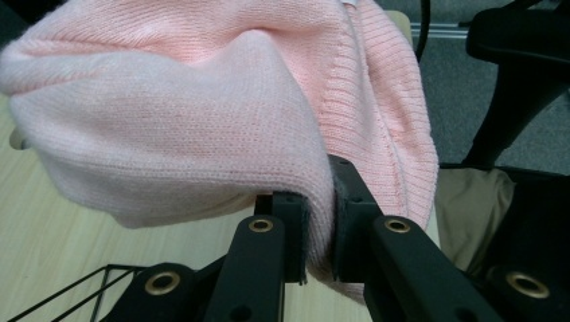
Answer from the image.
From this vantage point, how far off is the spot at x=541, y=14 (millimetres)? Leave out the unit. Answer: 365
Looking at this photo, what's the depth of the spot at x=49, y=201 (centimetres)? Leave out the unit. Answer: 34.4
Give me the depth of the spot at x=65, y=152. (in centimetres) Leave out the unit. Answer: 8.8
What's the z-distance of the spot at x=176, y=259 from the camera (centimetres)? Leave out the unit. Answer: 30.7
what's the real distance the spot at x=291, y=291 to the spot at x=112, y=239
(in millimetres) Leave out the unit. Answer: 204
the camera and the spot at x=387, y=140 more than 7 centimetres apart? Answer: yes
